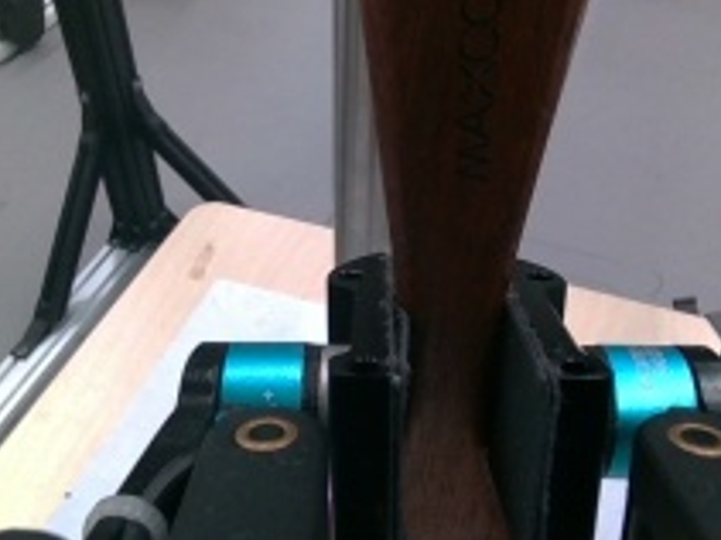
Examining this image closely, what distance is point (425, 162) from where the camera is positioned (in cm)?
7.8

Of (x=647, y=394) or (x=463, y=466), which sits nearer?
(x=647, y=394)

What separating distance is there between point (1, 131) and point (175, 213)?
55.0cm

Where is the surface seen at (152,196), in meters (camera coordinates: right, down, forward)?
(-0.413, -0.145, 1.479)

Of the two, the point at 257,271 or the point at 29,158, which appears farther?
the point at 29,158

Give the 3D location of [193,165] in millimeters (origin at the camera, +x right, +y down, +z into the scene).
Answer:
(-317, -198, 1417)

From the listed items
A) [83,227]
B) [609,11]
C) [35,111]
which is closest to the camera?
[83,227]

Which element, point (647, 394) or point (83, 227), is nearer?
point (647, 394)

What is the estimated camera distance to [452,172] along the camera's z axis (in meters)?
0.078

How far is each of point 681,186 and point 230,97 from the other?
3.730 feet

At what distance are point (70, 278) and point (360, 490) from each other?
136.2 centimetres

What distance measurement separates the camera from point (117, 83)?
128.7cm

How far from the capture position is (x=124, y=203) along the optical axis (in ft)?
4.780

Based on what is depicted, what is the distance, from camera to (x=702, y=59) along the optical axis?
2.123 meters

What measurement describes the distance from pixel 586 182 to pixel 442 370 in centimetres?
169.8

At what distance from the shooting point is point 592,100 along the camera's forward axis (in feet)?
6.417

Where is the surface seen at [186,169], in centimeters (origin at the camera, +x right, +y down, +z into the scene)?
(-33.0, -19.1, 141.5)

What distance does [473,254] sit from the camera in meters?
0.085

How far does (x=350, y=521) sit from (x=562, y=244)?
1.539 meters

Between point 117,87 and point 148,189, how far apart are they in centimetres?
23.3

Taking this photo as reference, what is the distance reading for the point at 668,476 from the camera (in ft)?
0.207

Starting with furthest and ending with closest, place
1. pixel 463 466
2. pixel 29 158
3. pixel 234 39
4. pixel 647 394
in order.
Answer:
1. pixel 234 39
2. pixel 29 158
3. pixel 463 466
4. pixel 647 394

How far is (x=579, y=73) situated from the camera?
2051 mm
